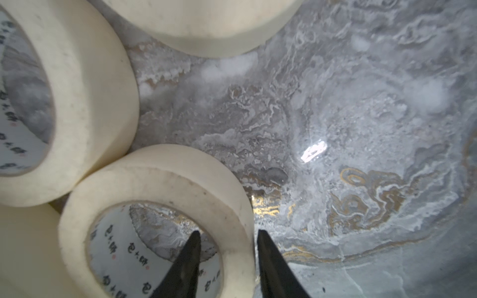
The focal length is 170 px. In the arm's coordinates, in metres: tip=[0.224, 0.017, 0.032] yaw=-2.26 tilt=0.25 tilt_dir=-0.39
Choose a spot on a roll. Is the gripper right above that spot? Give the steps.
Roll: pixel (82, 57)
Going straight down, the gripper lands at: (232, 241)
Gap right in the picture ≈ -0.065 m
Gap up in the picture ≈ 0.088 m
Picture right, in the arm's axes = (cos(yaw), sin(yaw)) = (cos(-2.26), sin(-2.26)) = (-0.636, -0.772)
Picture up, in the arm's axes = (-sin(yaw), cos(yaw)) = (0.772, -0.636)
Move = gap right * picture right + gap up * picture up = -0.065 * (-0.636, -0.772) + 0.088 * (0.772, -0.636) = (0.109, -0.006) m
Target = tip + move = (0.224, 0.017) + (0.109, -0.006) = (0.333, 0.011) m
Distance to move = sqrt(0.109^2 + (-0.006)^2) = 0.109 m
Lined up (within 0.02 m)? 0.109 >= 0.02, so no
